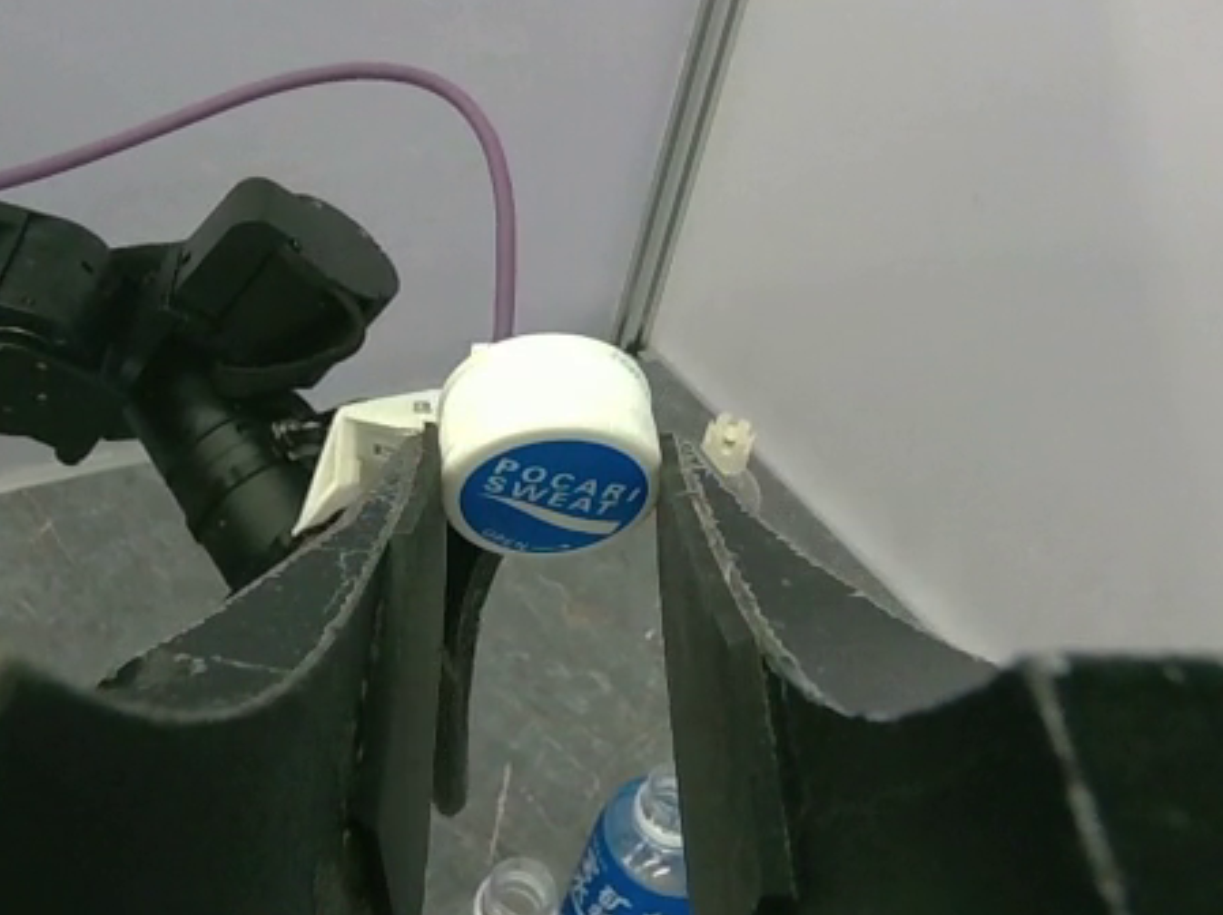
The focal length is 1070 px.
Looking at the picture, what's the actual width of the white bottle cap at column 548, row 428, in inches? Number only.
1.1
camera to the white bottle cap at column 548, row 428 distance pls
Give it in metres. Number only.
0.127
